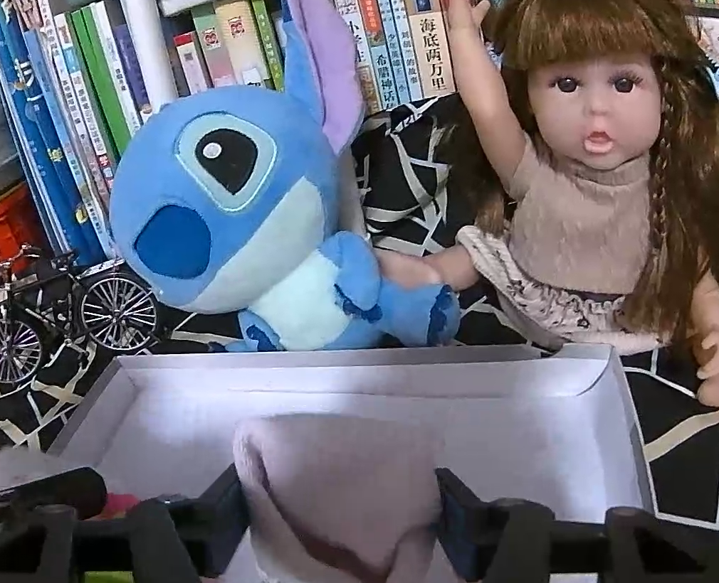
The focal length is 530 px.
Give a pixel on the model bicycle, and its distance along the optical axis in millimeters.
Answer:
(67, 321), 375 millimeters

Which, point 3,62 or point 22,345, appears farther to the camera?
point 22,345

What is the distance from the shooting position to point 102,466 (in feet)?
0.91

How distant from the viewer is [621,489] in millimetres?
197

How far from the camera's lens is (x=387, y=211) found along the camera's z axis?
364mm

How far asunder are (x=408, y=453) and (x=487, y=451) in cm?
14.9

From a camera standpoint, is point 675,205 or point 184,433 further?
point 184,433

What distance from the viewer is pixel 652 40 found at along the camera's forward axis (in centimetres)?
19.2

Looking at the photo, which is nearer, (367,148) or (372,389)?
(372,389)

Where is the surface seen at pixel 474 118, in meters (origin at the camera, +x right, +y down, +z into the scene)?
(0.058, -0.089, 0.256)

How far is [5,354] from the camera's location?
0.36 m

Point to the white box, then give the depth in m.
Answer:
(624, 408), 0.217 m

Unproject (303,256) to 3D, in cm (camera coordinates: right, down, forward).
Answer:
(-3.0, -1.9, 28.1)

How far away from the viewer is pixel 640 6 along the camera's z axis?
18.8cm

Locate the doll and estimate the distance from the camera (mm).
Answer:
[586,179], 251 mm

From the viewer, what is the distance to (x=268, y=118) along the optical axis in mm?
255

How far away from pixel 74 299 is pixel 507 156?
12.55 inches

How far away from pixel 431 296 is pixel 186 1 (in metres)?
0.25

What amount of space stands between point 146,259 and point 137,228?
0.02 m

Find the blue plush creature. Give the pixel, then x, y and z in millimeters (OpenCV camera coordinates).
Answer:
(236, 200), at (-59, -44, 249)

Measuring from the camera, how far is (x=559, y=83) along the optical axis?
0.727 feet
